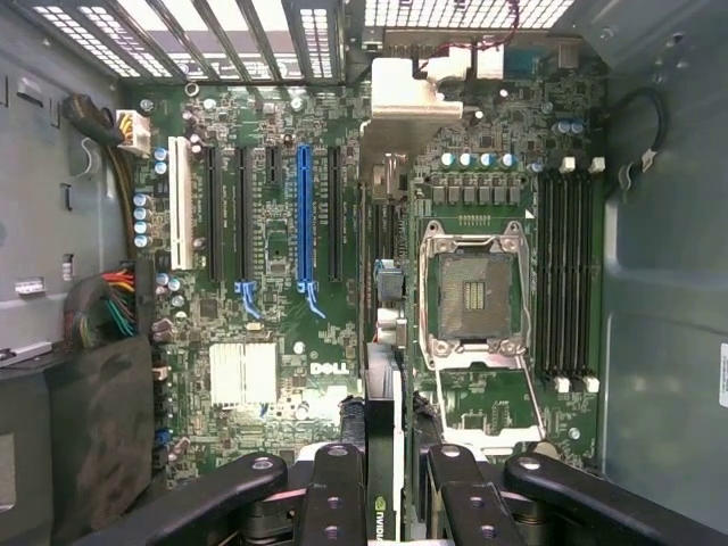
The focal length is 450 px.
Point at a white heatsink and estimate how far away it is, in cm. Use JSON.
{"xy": [242, 374], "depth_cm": 30.3}
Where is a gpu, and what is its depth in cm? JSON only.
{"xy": [381, 454], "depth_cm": 12.9}
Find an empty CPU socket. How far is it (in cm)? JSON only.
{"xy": [473, 291], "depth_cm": 30.8}
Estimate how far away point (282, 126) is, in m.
0.30
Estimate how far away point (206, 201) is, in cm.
30.1
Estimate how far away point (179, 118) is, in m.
0.30
